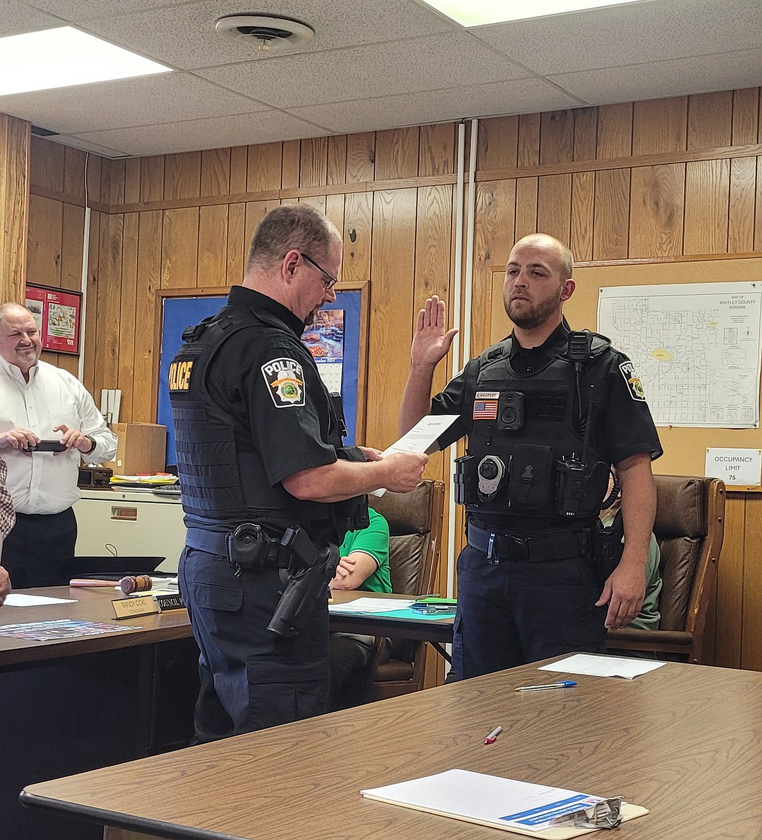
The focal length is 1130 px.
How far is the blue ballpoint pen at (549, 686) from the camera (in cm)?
208.6
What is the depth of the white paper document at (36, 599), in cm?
327.7
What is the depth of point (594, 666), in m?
2.311
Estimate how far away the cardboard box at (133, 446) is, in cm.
601.2
